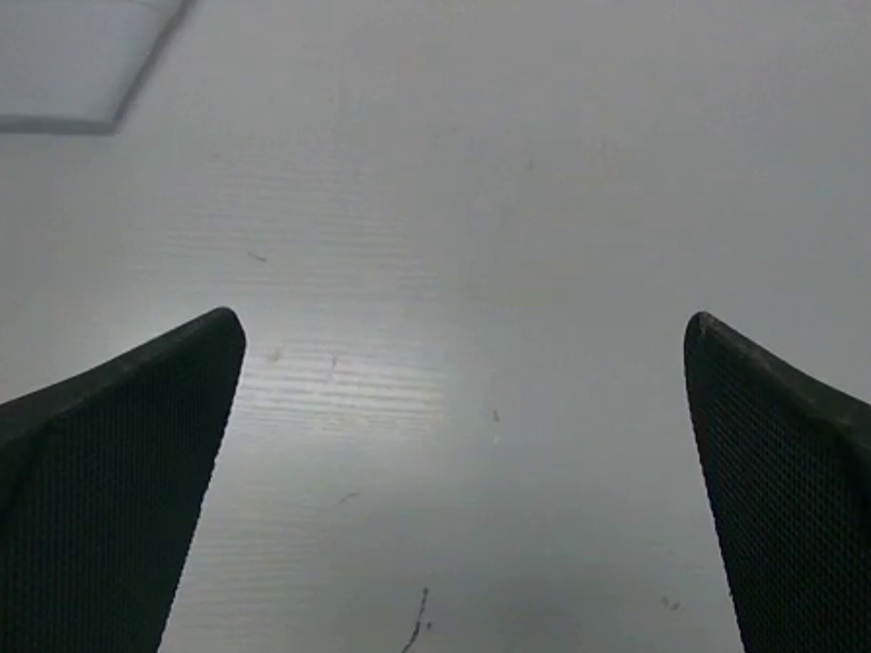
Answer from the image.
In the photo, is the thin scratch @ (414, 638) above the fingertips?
No.
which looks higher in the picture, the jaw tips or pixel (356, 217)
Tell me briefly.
In the picture, pixel (356, 217) appears higher than the jaw tips.
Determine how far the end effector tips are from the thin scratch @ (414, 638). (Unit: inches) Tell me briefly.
10.3 in.
